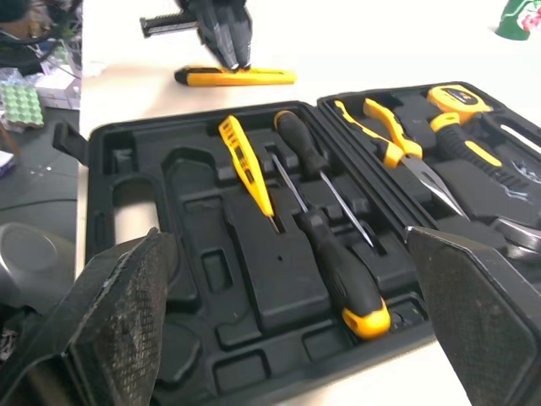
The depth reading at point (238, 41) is 23.5 centimetres.
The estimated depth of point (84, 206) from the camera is 22.7 centimetres.
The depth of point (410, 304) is 18.6 centimetres.
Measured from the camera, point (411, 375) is 16.9 centimetres away.
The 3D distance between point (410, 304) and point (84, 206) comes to 21.9 centimetres.
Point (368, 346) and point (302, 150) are 16.0 centimetres apart.
